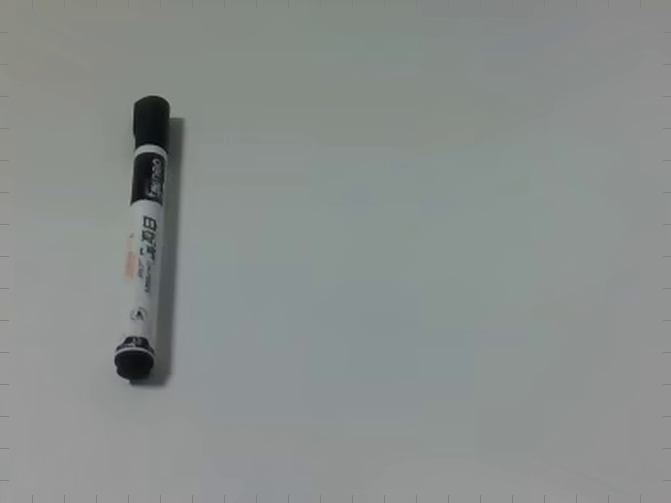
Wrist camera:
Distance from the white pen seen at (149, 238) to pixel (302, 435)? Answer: approx. 10.6 cm
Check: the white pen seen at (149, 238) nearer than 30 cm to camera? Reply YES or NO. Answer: NO
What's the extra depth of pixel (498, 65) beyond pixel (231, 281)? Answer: approx. 8.3 cm
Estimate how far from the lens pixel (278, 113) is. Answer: approx. 49.5 cm
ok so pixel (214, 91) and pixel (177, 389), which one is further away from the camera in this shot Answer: pixel (214, 91)
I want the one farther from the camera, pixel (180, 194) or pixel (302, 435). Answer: pixel (180, 194)
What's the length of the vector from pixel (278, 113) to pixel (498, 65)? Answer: approx. 11.5 cm
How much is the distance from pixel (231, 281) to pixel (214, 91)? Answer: approx. 11.6 cm
